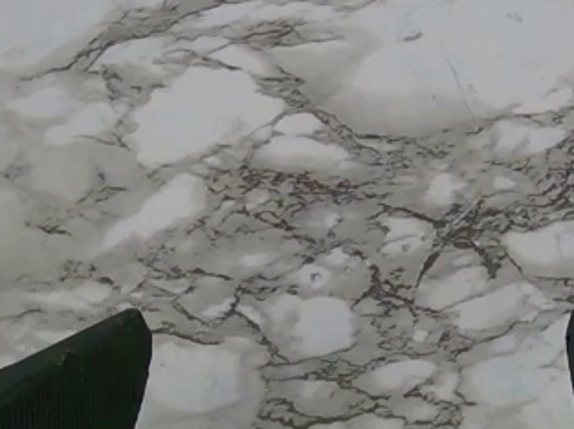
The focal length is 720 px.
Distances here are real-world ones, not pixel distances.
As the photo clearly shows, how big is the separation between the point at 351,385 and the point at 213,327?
50 millimetres

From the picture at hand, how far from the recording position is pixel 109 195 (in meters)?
0.273

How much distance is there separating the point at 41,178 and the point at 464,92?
0.164 metres

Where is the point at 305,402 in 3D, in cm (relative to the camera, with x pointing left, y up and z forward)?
(-0.6, -6.1, 23.3)

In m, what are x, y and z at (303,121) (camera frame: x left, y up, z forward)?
(-0.007, 0.036, 0.281)

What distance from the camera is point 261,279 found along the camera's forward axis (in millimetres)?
253

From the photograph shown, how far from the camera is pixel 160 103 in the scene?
0.290 meters

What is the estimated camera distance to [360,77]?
0.289 metres

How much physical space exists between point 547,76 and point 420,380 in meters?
0.137

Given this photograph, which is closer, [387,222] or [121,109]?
[387,222]

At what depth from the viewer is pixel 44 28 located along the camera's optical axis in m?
0.311

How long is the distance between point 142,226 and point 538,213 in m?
0.144

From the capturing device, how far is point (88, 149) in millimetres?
283

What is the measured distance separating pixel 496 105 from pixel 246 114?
98 millimetres

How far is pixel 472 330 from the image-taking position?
23.8cm

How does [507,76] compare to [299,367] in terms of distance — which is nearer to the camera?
[299,367]

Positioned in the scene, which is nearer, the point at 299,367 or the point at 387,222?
the point at 299,367

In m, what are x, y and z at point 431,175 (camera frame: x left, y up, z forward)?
(-0.055, 0.015, 0.266)

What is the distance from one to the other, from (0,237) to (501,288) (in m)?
0.177

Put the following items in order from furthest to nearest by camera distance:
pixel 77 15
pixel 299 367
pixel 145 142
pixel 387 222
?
1. pixel 77 15
2. pixel 145 142
3. pixel 387 222
4. pixel 299 367

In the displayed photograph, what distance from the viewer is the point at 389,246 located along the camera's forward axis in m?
0.255

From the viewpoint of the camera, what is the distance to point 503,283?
24.5cm

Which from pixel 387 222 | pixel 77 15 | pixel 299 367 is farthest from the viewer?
pixel 77 15
